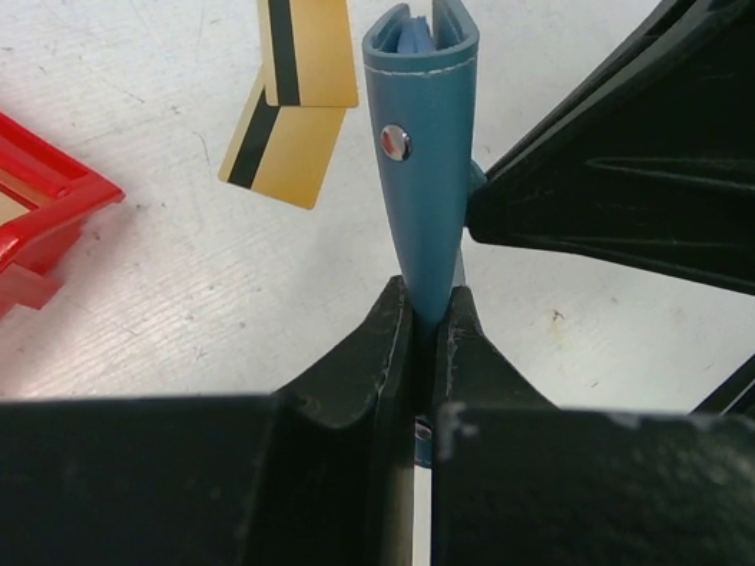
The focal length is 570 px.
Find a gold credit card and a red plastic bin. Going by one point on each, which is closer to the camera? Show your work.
Gold credit card: pixel (305, 37), depth ≈ 33.9 cm
Red plastic bin: pixel (47, 192), depth ≈ 23.6 cm
Comparison: 23.6 < 33.9
Answer: red plastic bin
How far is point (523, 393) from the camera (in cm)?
7.9
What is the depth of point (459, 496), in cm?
3.0
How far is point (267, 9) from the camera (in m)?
0.33
